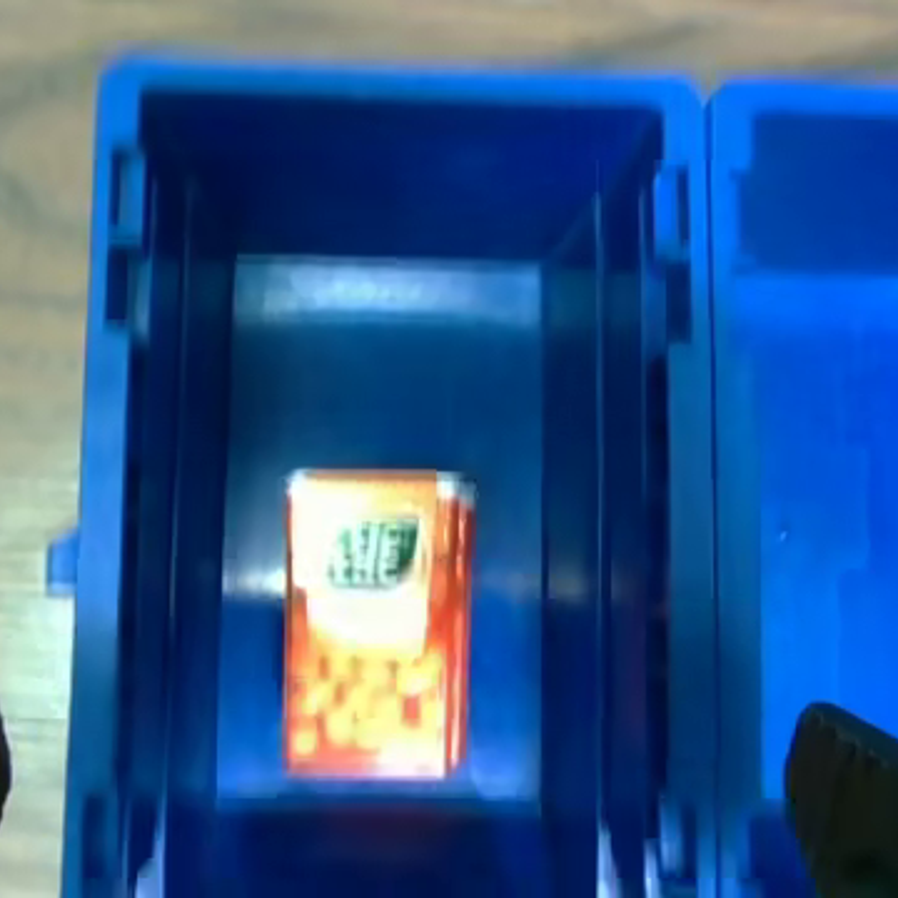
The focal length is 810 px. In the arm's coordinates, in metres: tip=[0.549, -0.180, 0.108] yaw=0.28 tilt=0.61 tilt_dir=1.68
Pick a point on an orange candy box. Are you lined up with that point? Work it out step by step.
Orange candy box: pixel (377, 654)
Spot straight below the gripper: (363, 676)
Gap right in the picture: about 0.002 m
Gap up in the picture: about 0.005 m
Picture right, in the arm's axes = (cos(yaw), sin(yaw)) = (cos(0.28), sin(0.28)) = (0.961, 0.276)
Picture up, in the arm's axes = (-sin(yaw), cos(yaw)) = (-0.276, 0.961)
Move = gap right * picture right + gap up * picture up = 0.002 * (0.961, 0.276) + 0.005 * (-0.276, 0.961) = (0.001, 0.005) m
Target = tip + move = (0.549, -0.180) + (0.001, 0.005) = (0.550, -0.175) m
Length of the move = sqrt(0.001^2 + 0.005^2) = 0.005 m
Lined up (within 0.02 m)? 0.005 < 0.02, so yes
